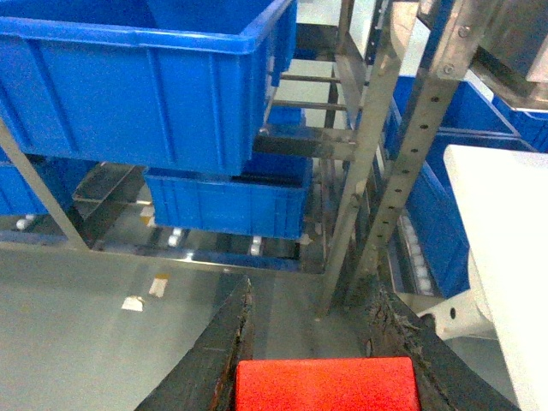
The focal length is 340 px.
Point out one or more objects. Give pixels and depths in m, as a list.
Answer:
- red magnetic block (325,385): 0.064 m

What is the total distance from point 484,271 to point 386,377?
31.5cm

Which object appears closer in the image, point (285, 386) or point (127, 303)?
point (285, 386)

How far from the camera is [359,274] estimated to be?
934 mm

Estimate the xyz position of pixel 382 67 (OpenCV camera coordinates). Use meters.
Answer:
(0.142, -0.206, 0.477)

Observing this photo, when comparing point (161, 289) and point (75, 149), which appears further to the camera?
point (161, 289)

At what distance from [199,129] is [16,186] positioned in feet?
2.621

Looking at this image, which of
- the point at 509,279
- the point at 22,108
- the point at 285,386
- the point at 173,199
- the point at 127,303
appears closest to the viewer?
the point at 285,386

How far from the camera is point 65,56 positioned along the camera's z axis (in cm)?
36.8

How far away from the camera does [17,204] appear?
955mm

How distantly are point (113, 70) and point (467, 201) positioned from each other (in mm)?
425

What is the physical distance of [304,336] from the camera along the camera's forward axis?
1.030 metres

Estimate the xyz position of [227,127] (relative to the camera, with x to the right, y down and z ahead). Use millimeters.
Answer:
(-63, -103, 406)

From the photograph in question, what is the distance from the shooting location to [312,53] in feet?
3.647

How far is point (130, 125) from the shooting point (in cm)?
41.7

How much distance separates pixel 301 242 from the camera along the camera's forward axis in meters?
1.257

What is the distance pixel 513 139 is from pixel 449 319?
69.2 centimetres

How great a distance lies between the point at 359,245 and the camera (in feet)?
2.891
